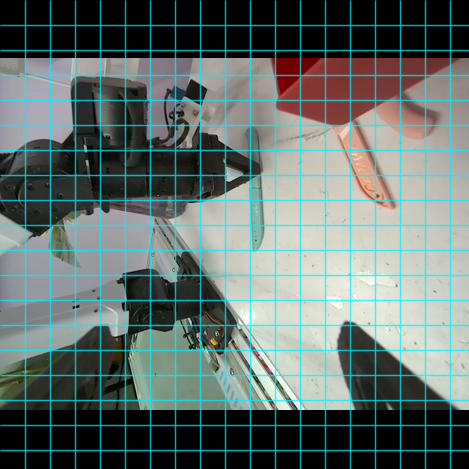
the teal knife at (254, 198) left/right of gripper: right
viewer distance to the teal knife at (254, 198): 14.0in
